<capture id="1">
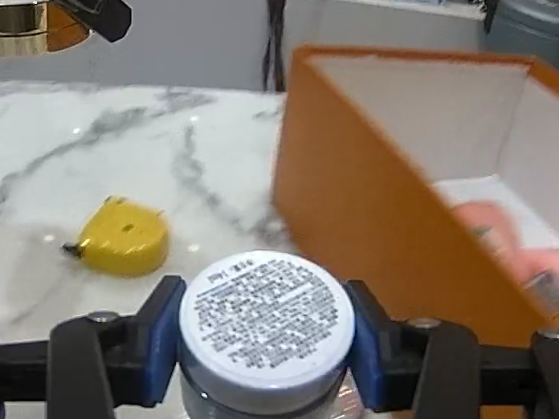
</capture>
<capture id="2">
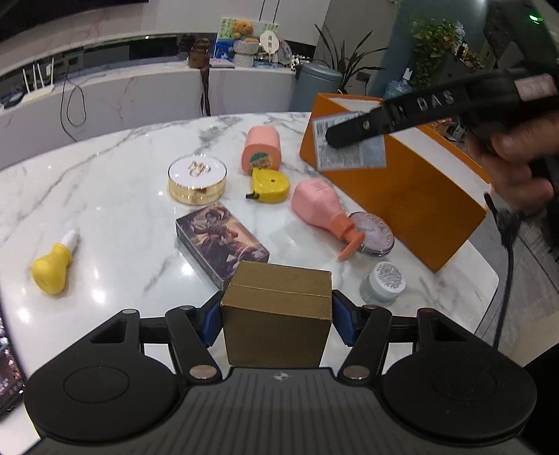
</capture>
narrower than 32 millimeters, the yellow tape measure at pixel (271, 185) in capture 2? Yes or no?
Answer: No.
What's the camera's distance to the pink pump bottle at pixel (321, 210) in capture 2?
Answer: About 302 millimeters from the camera.
